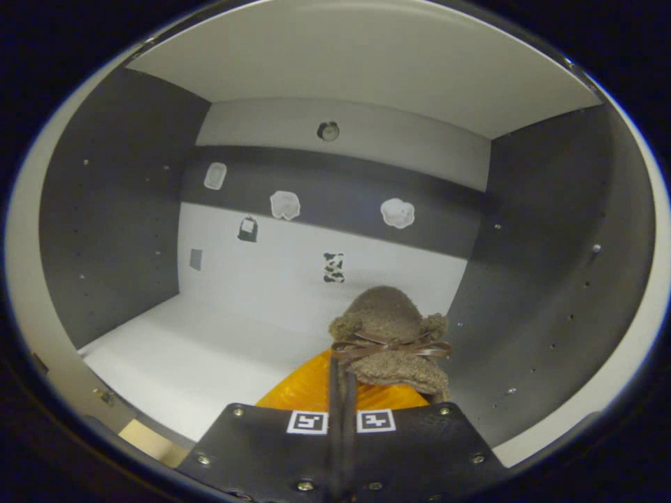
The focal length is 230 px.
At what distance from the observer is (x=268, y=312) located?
0.364m

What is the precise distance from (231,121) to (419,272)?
418mm

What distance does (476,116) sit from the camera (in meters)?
0.209

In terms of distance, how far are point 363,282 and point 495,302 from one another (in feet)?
0.634

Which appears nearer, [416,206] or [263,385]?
[263,385]

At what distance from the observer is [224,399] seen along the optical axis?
184mm

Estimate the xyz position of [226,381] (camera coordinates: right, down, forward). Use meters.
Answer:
(-0.142, 0.188, 0.215)

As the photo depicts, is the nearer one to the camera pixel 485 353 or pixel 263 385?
pixel 485 353

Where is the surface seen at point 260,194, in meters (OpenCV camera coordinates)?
(-0.114, -0.099, 0.316)

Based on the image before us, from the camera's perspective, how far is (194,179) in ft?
1.027

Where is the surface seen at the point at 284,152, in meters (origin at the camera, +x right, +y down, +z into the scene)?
(-0.077, -0.168, 0.298)

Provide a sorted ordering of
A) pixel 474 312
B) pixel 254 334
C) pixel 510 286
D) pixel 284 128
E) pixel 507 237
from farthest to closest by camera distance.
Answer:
pixel 254 334, pixel 284 128, pixel 474 312, pixel 507 237, pixel 510 286

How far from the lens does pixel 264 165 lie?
0.304m

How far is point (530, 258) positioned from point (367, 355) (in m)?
0.198

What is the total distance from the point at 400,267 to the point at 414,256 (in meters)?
0.027

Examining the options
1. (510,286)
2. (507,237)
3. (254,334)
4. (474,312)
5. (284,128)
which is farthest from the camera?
(254,334)

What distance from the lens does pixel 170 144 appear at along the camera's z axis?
245mm

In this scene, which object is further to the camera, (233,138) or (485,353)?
(233,138)

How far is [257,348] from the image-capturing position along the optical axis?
0.308m

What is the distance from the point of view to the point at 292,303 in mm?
354

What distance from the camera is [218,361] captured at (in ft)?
0.816

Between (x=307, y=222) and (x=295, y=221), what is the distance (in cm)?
1.8

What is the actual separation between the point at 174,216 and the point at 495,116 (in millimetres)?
534
